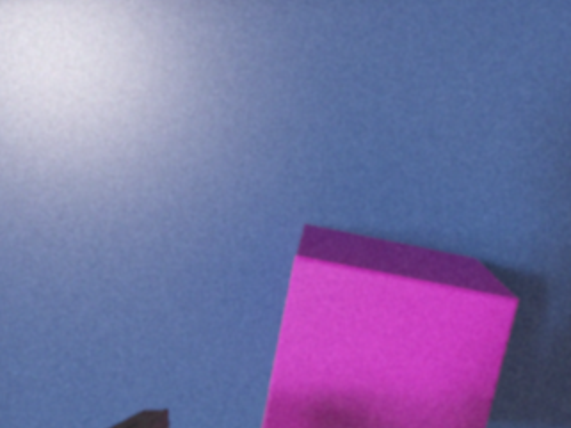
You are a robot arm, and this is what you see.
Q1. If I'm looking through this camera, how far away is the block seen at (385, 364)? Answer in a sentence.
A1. The camera sees the block seen at (385, 364) at a depth of 12.8cm.

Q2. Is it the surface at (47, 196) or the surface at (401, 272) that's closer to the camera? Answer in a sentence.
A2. Comparing the surface at (47, 196) with the surface at (401, 272), the nearer to the camera is the surface at (401, 272).

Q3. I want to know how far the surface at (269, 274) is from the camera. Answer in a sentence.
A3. The camera depth at the surface at (269, 274) is 17.0cm.

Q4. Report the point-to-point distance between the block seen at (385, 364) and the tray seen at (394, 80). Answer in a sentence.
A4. As the crow flies, the block seen at (385, 364) to the tray seen at (394, 80) is 6.7cm.

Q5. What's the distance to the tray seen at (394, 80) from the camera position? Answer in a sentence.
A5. Along the camera's viewing axis, the tray seen at (394, 80) is 16.2cm out.

